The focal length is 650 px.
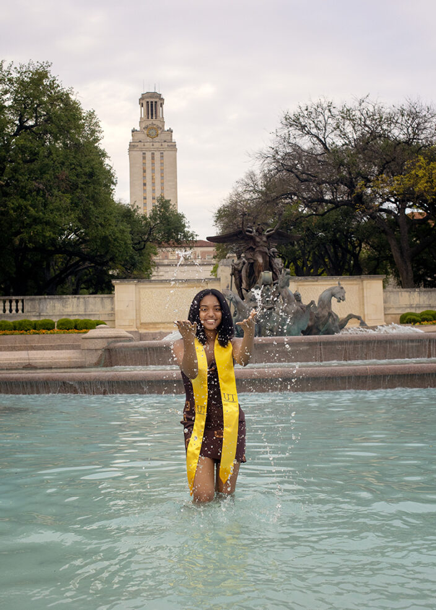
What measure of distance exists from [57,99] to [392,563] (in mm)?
34997

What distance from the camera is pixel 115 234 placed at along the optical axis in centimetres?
3741

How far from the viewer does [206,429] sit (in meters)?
4.23

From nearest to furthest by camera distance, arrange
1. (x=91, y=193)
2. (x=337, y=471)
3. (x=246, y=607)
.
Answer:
(x=246, y=607), (x=337, y=471), (x=91, y=193)

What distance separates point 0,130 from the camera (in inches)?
1288

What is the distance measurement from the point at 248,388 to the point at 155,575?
760 centimetres

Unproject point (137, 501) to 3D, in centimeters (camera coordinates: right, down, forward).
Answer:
(-59, 144, 473)

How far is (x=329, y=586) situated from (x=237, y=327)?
17109 mm

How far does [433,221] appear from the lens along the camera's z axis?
37.6 metres

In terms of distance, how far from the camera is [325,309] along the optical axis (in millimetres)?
19672

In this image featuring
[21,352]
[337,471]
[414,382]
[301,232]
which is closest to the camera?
[337,471]

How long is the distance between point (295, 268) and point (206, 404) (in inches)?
1916

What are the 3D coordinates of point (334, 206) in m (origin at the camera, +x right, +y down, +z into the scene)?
(7.00, -5.92, 38.78)

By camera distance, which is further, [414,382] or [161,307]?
[161,307]

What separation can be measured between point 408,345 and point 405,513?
41.2 feet

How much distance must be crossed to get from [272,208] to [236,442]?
34791mm

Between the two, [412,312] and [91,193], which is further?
[91,193]

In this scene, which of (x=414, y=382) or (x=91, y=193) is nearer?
(x=414, y=382)

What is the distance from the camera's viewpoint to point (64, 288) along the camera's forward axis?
157 ft

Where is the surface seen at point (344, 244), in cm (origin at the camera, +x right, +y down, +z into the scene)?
(912, -441, 4681)

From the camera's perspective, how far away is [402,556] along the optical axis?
356cm

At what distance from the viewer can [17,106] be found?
1340 inches

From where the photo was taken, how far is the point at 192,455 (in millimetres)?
4160
